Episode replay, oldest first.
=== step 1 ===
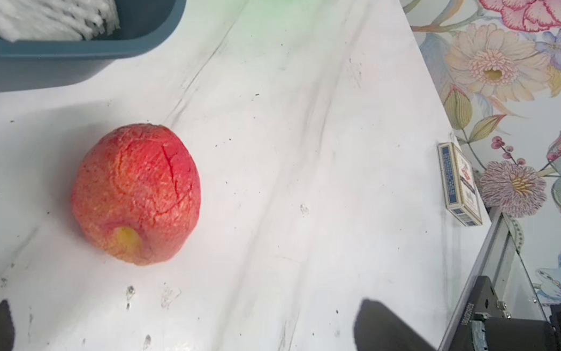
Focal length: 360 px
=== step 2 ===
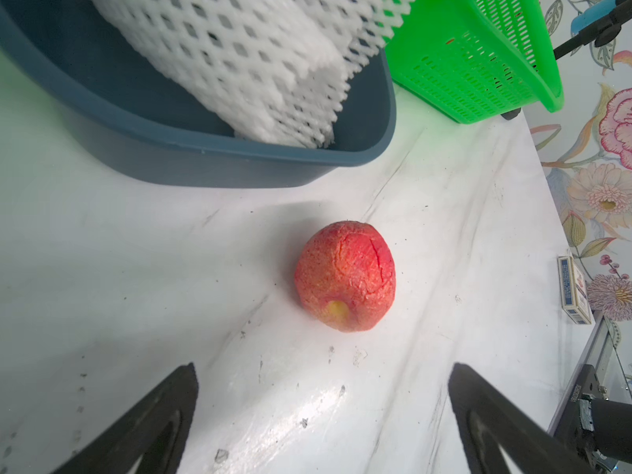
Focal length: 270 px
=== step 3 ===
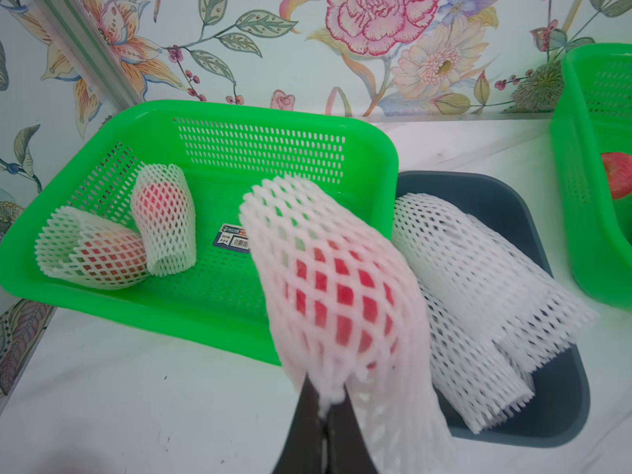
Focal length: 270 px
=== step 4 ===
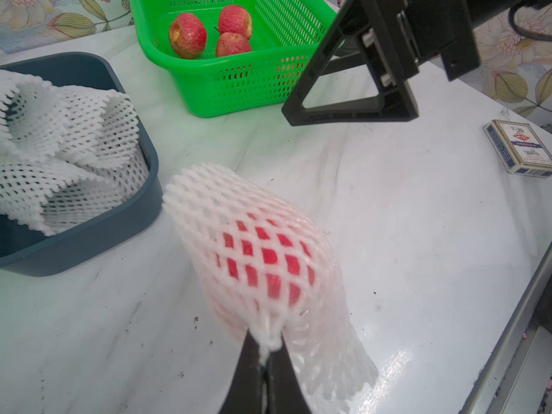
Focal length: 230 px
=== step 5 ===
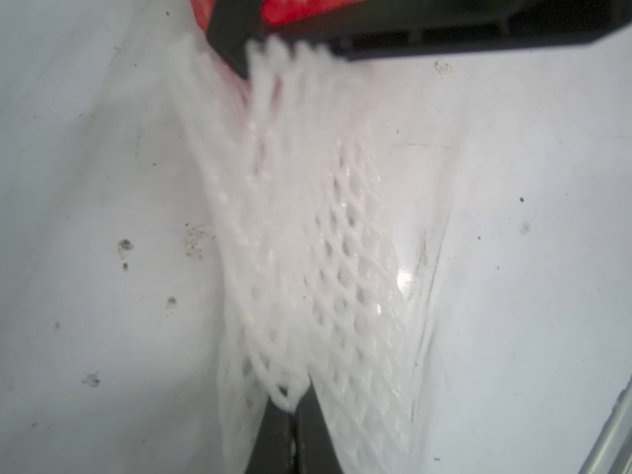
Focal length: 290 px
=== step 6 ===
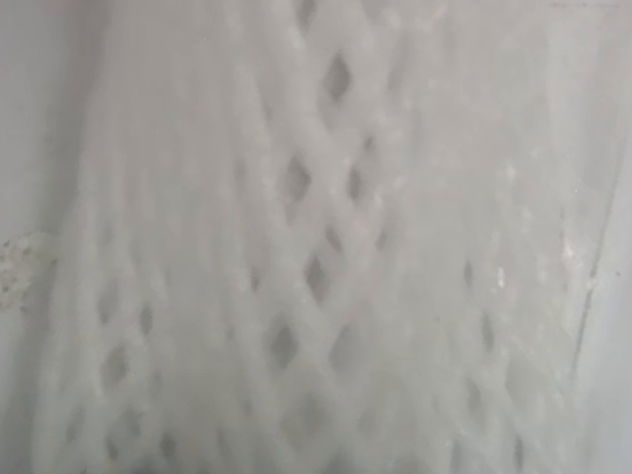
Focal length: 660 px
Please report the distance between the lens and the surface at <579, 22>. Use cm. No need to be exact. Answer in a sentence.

The surface at <579, 22> appears at a camera distance of 13 cm.

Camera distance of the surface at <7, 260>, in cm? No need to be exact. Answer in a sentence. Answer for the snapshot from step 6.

The surface at <7, 260> is at a depth of 10 cm.

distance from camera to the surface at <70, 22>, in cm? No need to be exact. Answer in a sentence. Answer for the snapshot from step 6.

The surface at <70, 22> is at a depth of 10 cm.

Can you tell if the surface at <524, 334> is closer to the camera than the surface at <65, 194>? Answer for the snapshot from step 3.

yes

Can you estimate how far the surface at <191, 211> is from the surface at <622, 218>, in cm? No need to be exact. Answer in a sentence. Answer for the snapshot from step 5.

Measured in 3D, the distance from the surface at <622, 218> to the surface at <191, 211> is 23 cm.

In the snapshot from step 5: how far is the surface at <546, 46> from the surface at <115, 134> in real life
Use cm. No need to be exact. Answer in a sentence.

Going straight from the surface at <115, 134> to the surface at <546, 46> covers 12 cm.

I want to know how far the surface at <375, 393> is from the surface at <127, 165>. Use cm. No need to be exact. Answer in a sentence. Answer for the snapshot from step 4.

The distance from the surface at <375, 393> to the surface at <127, 165> is 29 cm.

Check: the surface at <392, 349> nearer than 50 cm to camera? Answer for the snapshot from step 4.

yes

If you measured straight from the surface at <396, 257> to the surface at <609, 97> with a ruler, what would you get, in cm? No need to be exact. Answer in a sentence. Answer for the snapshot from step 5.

The segment joining the surface at <396, 257> and the surface at <609, 97> has a length of 18 cm.

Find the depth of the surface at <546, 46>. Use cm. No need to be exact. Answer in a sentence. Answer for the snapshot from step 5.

The distance between the camera and the surface at <546, 46> comes out to 6 cm.

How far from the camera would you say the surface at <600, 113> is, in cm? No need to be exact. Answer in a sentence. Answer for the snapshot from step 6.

Seen from the camera, the surface at <600, 113> lies at a depth of 13 cm.

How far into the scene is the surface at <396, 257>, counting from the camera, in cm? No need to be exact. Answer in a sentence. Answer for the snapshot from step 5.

From the lens, the surface at <396, 257> is about 12 cm away.

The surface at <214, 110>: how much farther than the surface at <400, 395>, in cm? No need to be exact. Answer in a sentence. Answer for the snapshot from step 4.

The depth of the surface at <214, 110> minus the depth of the surface at <400, 395> comes out to 11 cm.

